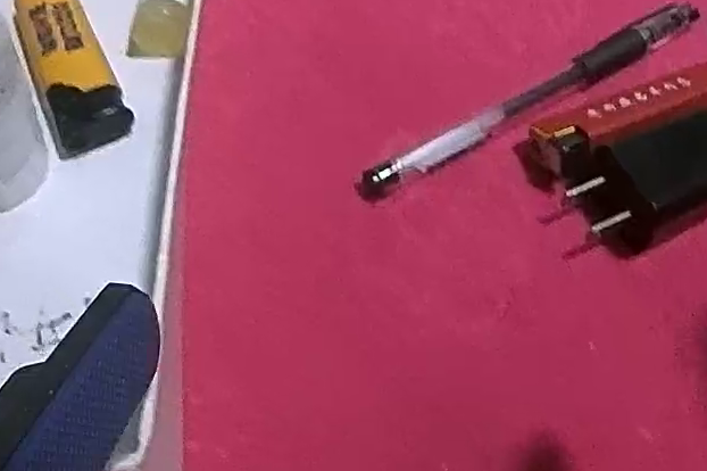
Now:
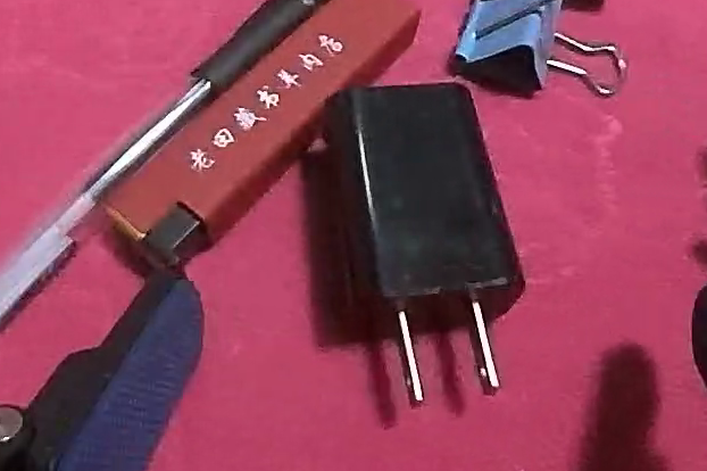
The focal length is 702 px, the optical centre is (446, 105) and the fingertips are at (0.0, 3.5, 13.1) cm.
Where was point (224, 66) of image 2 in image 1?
[591, 62]
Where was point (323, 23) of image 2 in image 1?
[672, 65]
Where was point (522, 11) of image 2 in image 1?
out of view
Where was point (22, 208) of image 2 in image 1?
[447, 110]
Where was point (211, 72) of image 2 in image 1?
[585, 63]
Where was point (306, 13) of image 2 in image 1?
[645, 44]
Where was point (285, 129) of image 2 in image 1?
[651, 110]
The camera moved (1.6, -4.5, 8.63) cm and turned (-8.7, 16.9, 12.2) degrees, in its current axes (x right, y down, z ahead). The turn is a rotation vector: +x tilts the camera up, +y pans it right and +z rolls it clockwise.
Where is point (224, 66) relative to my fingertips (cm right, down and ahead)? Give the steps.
Match in image 1: (591, 62)
Lens distortion: too large to triangulate
Depth ≈ 13.6 cm
Right of the camera ≈ -4.5 cm
Down from the camera ≈ -0.8 cm
From the fingertips = (right, down, depth) − fingertips = (-4.5, -0.8, 13.6) − (0.0, 3.5, 13.1) = (-4.5, -4.3, 0.5) cm
Between the fingers? no
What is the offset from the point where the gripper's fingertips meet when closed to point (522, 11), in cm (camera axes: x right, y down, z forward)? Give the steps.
Match in image 1: out of view, so can't triangulate
Depth ≈ 15.6 cm
Right of the camera = (x − centre x) × depth ÷ focal length = (522 − 446) × 15.6 ÷ 702 = 1.7 cm
Down from the camera = (y − centre y) × depth ÷ focal length = (11 − 105) × 15.6 ÷ 702 = -2.1 cm
From the fingertips = (right, down, depth) − fingertips = (1.7, -2.1, 15.6) − (0.0, 3.5, 13.1) = (1.7, -5.6, 2.5) cm
Between the fingers? no
